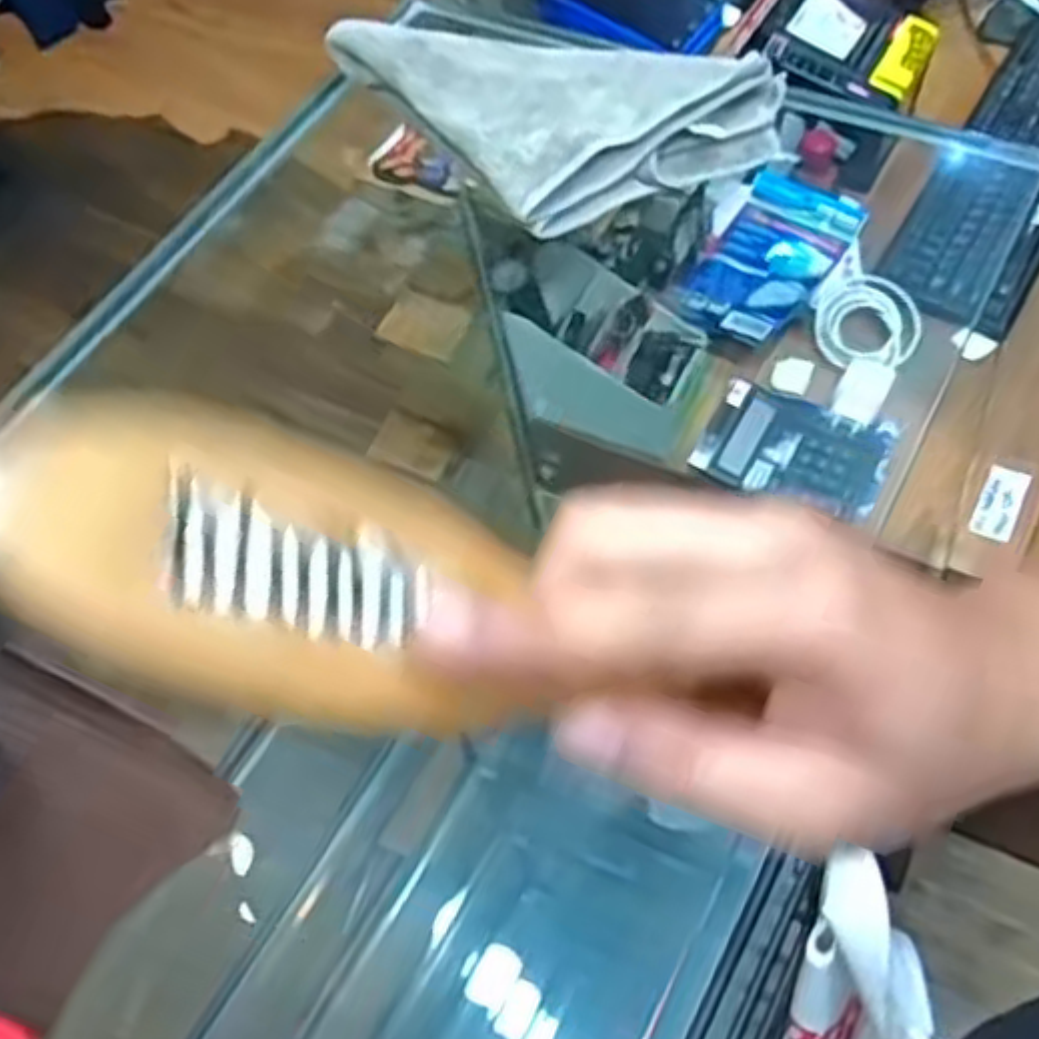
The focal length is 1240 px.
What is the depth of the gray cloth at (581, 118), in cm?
66.5
